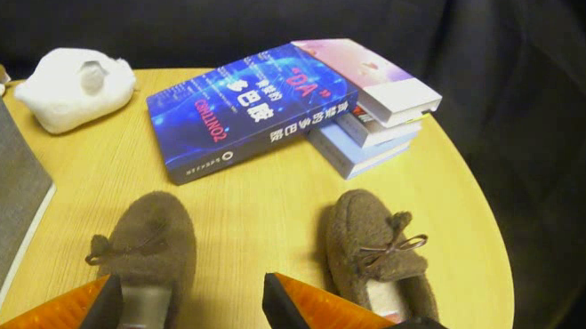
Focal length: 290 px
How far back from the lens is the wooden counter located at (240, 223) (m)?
Roughly 0.319 m.
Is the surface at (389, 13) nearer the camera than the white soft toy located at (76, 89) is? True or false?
False.
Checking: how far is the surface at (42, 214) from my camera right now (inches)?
Roughly 9.9 in.
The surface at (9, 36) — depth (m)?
Roughly 0.370 m.
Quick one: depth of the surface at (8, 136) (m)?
Roughly 0.184 m.
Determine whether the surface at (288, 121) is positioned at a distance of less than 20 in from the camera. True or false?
True.
